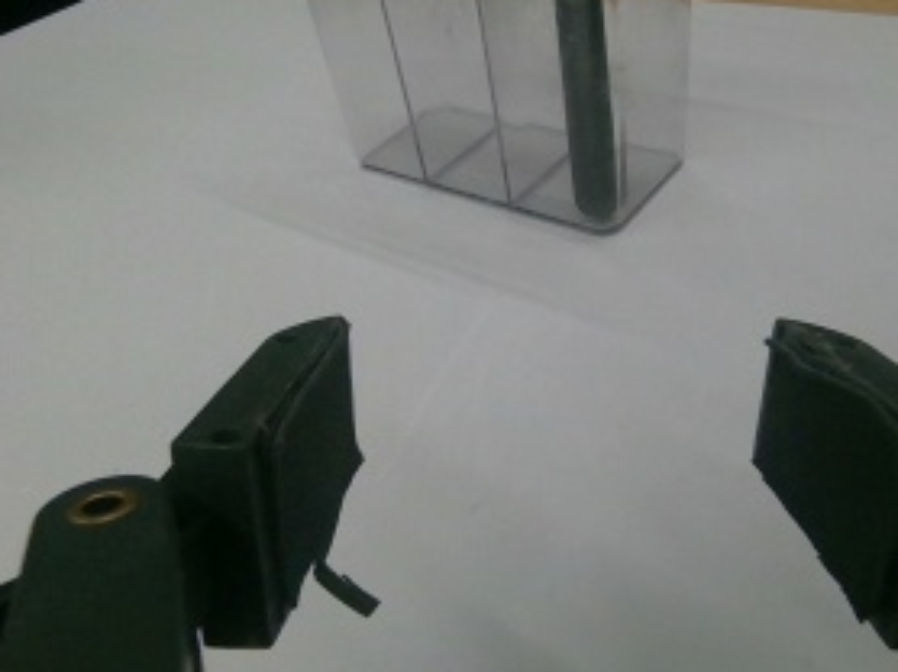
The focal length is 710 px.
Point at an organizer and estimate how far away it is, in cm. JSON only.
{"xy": [511, 69], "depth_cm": 21.6}
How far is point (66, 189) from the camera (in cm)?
32.5
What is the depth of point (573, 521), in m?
0.167
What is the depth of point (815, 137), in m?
0.271
